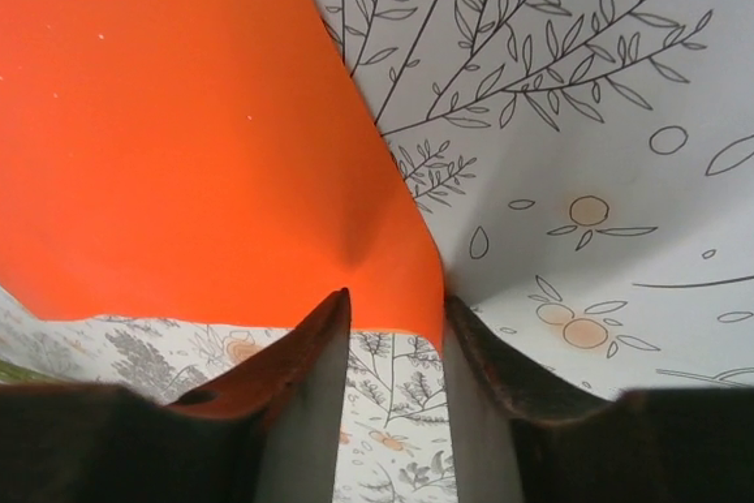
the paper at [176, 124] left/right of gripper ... Left
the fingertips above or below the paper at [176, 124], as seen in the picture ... Below
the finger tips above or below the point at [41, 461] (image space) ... Above
